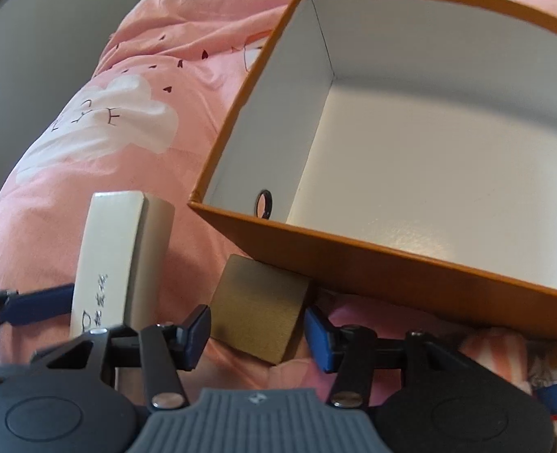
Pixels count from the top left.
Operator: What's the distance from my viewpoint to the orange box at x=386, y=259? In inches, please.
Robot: 4.2 inches, roughly.
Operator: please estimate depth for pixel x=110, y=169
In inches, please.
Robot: It's 8.6 inches away.
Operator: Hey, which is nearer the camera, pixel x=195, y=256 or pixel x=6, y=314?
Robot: The nearer one is pixel x=6, y=314.
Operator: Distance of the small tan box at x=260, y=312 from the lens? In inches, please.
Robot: About 6.9 inches from the camera.
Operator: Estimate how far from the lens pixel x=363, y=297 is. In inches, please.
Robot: Looks like 7.3 inches.
